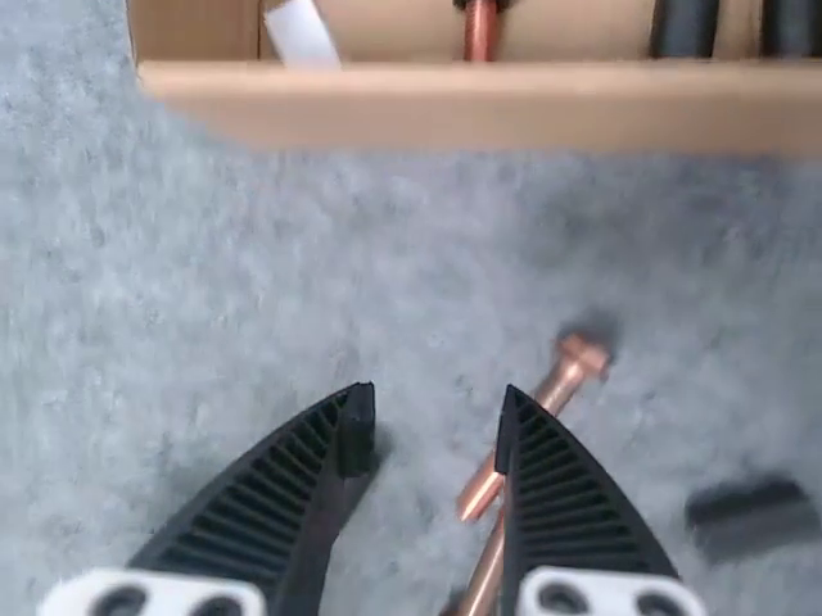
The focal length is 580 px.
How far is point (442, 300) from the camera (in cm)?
19.7
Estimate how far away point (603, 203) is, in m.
0.187
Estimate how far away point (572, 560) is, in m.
0.082
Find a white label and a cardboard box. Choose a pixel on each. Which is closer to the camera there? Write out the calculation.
White label: pixel (298, 32), depth ≈ 19.6 cm
Cardboard box: pixel (574, 84), depth ≈ 12.2 cm
Comparison: 12.2 < 19.6
Closer: cardboard box
